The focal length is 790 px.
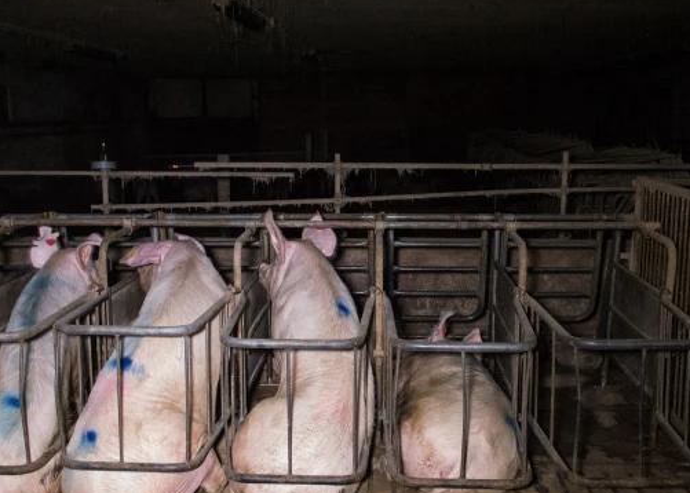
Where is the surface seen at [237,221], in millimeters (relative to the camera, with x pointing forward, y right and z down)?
(4669, -635, -149)

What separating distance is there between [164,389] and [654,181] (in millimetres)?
3183

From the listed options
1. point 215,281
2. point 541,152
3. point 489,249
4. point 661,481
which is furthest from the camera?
point 541,152

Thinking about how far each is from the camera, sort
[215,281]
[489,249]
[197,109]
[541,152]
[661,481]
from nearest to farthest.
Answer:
[661,481] < [215,281] < [489,249] < [541,152] < [197,109]

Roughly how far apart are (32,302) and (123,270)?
5.83 feet

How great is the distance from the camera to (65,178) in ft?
47.8

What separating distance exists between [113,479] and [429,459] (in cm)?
141

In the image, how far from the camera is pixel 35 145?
13.4m

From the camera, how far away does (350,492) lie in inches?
142

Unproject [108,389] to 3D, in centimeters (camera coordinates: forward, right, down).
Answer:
(357, -109, 66)

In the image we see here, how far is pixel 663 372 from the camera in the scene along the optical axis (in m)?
4.40

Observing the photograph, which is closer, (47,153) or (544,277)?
(544,277)

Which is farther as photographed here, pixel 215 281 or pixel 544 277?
pixel 544 277

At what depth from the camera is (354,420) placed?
3.34 meters

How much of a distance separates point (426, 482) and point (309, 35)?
29.9 ft

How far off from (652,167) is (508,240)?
6.95 feet

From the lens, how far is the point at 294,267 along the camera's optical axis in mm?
4300

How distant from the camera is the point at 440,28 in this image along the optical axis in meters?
10.8

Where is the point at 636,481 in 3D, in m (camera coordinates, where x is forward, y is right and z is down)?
(3.19, 1.16, 0.94)

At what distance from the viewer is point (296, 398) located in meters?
3.57

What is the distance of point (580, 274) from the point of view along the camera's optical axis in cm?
608

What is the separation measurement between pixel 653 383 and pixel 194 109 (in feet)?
56.0

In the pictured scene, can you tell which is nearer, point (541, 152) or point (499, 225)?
point (499, 225)
